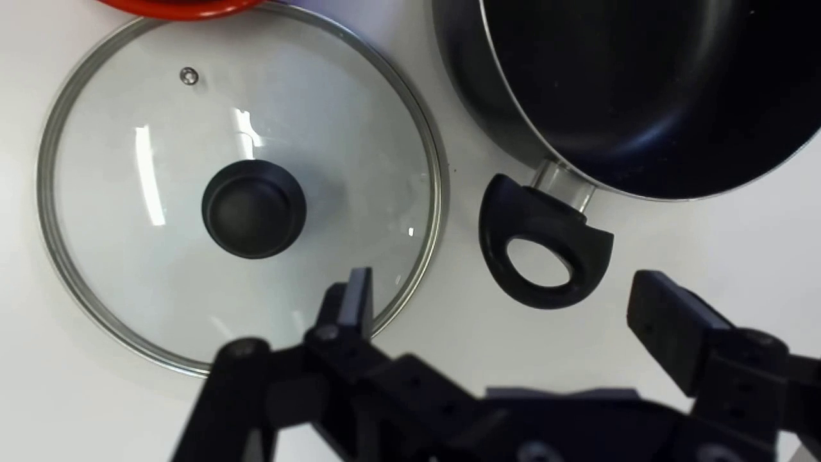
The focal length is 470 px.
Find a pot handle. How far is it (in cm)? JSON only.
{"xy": [526, 215], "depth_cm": 24.4}
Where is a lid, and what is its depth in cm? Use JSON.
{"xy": [238, 167], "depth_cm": 26.6}
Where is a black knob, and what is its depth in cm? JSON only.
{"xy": [252, 197], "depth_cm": 25.9}
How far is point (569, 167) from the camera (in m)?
0.25
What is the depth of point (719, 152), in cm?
30.2
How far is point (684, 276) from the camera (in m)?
0.40
